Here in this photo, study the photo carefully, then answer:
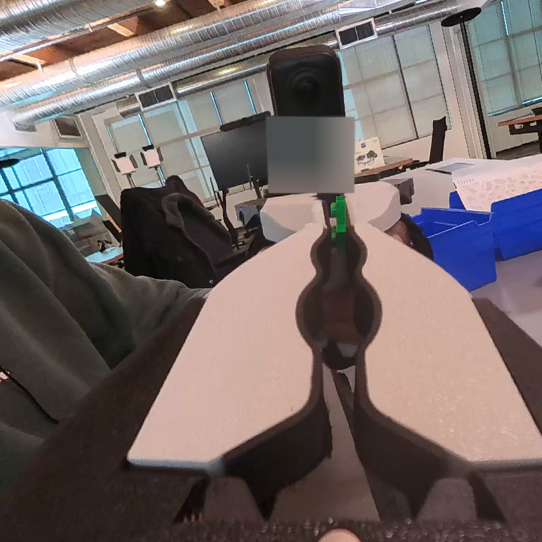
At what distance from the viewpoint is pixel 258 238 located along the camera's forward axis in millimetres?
307

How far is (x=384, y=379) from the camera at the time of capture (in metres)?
0.075

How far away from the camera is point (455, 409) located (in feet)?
0.222

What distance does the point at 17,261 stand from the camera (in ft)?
1.311

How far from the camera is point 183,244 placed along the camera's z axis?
4.896 feet

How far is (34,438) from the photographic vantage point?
286 mm

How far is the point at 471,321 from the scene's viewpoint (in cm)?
8.4
